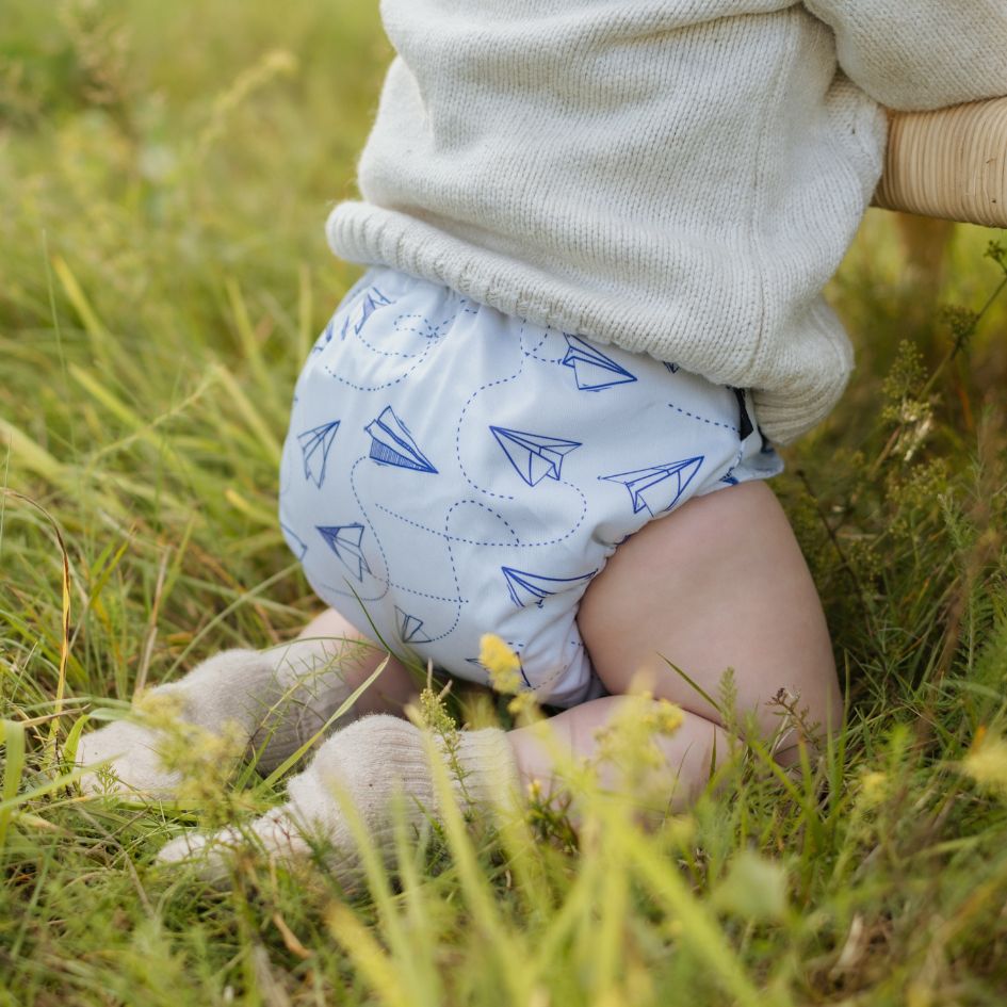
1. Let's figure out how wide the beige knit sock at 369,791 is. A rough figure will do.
About 5 centimeters across.
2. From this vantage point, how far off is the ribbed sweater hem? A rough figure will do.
Around 72 centimeters.
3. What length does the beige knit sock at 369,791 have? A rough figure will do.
14 centimeters.
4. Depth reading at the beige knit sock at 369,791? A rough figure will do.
It's 70 centimeters away.
